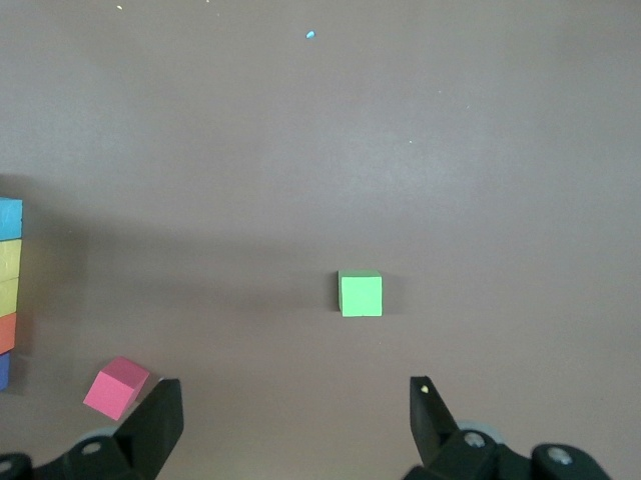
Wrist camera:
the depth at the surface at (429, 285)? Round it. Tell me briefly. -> I'd estimate 0.63m.
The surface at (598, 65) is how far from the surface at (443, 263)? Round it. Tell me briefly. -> ~0.38m
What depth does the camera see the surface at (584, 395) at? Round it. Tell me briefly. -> Roughly 0.65m.
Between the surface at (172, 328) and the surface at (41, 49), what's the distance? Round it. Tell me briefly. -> Roughly 0.48m.
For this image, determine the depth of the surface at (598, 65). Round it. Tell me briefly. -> 0.59m.
